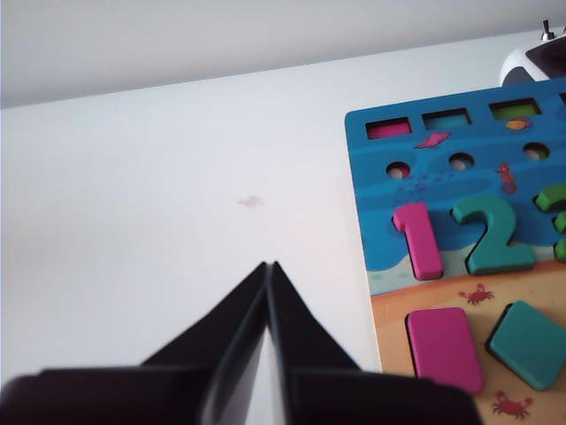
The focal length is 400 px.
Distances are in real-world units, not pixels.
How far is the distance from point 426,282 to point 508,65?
0.211 m

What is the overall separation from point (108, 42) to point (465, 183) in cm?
46.5

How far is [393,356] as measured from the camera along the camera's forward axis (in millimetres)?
169

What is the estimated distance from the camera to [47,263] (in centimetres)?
29.4

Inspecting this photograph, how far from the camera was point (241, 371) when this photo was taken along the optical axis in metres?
0.103

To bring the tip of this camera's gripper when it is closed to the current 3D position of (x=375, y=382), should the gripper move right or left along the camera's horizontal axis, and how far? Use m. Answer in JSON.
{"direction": "right", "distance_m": 0.018}

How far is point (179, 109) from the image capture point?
444 mm

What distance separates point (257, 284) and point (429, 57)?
0.433 m

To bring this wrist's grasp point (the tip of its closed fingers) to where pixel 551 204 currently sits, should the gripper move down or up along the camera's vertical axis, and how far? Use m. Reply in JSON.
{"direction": "up", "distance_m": 0.025}

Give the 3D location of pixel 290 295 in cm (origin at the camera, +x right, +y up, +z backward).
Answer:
(0.0, -2.2, -11.1)

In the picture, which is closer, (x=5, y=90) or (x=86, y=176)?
(x=86, y=176)

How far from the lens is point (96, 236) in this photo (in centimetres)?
30.3

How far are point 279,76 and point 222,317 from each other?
0.419m

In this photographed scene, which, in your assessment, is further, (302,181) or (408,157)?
(302,181)

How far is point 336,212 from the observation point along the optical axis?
0.911 ft

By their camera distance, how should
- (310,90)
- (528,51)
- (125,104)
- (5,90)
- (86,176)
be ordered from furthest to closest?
(5,90), (125,104), (310,90), (86,176), (528,51)

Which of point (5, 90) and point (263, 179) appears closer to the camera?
point (263, 179)

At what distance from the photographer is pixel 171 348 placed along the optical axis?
89 millimetres

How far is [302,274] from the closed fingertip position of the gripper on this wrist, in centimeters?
10.7

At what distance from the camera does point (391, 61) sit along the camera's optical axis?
0.469 metres

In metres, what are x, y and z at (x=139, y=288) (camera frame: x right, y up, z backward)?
(-0.097, -0.048, -0.260)

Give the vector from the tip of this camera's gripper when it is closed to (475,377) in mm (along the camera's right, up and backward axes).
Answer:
(77, -42, -17)

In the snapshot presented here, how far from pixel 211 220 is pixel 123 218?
76 millimetres

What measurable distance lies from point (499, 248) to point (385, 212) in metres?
0.055

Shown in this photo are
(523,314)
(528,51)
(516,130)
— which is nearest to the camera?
(523,314)

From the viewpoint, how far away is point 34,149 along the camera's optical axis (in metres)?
0.428

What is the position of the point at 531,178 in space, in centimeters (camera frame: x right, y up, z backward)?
(12.3, 1.8, -20.5)
